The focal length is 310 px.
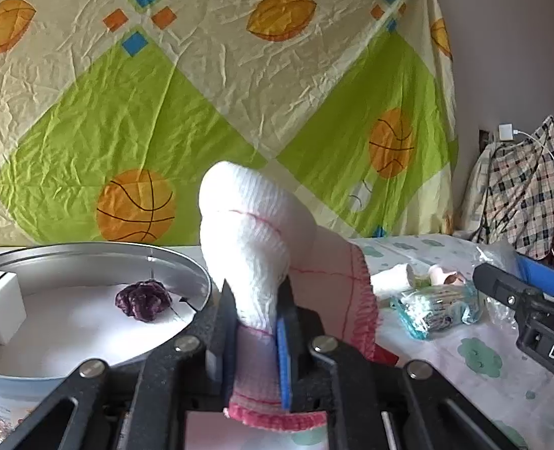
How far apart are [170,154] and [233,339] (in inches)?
18.38

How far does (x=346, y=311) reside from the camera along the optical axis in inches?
5.53

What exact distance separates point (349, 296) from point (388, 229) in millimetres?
599

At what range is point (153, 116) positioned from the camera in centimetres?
46.8

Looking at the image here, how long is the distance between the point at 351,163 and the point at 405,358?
0.468 m

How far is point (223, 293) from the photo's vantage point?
99mm

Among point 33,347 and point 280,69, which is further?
point 280,69

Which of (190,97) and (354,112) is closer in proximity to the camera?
(190,97)

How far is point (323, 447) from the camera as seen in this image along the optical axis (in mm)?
153

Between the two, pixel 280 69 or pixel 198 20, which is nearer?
pixel 198 20

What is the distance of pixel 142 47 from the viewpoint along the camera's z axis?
1.413ft

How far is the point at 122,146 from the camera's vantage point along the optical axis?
0.462 m

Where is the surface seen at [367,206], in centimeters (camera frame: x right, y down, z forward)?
(20.2, -4.0, 66.8)

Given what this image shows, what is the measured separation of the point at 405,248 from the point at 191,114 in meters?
0.490

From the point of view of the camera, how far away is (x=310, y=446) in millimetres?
155

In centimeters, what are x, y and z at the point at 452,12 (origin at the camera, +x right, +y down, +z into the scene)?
(54.5, -61.9, 65.1)

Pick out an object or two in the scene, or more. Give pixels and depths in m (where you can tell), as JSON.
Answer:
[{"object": "table", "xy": [498, 371]}, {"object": "packet", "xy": [435, 308], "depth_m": 0.278}]

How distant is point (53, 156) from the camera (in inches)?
16.61
